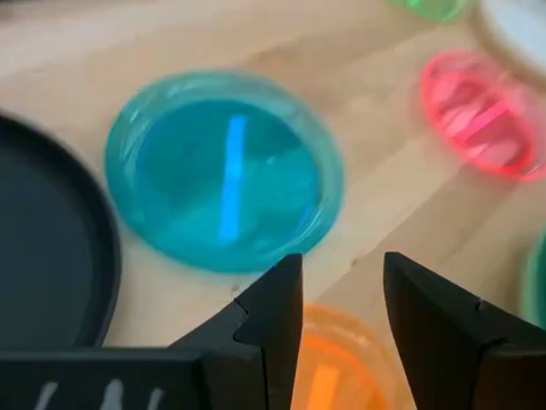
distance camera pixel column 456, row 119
Around 14.7 inches.
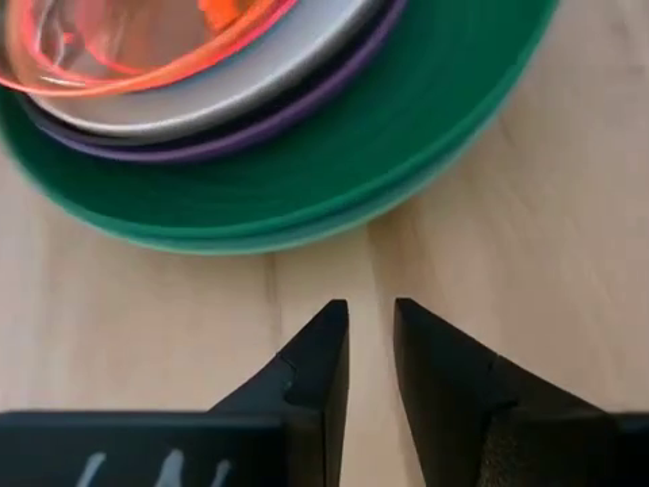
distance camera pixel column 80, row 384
Around 7.8 inches.
